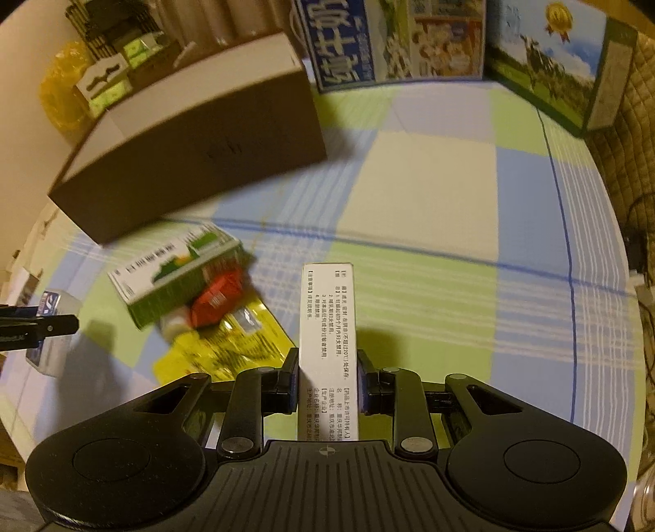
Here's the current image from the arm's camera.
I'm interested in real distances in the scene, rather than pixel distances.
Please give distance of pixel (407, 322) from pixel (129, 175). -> 31.7 centimetres.
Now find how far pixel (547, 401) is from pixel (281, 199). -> 30.3 centimetres.
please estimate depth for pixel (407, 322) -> 22.1 centimetres.
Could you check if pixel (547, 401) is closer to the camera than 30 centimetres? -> Yes.
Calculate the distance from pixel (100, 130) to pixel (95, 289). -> 27.8 centimetres.
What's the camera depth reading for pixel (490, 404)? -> 7.4 centimetres.
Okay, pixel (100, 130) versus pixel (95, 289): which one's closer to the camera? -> Pixel (95, 289).
